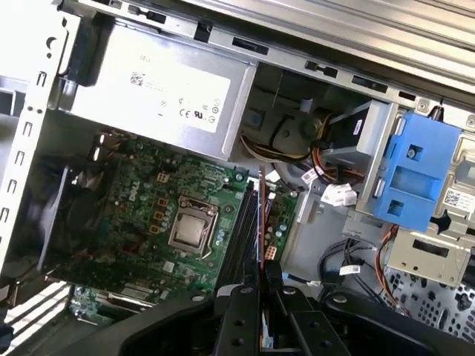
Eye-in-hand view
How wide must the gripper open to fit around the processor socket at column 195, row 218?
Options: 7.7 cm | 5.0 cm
5.0 cm
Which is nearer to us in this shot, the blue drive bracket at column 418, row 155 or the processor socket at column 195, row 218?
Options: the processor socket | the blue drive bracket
the blue drive bracket
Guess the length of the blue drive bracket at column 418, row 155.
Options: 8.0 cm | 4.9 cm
8.0 cm
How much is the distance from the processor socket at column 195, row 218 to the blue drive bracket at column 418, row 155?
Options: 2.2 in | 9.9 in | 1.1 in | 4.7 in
9.9 in
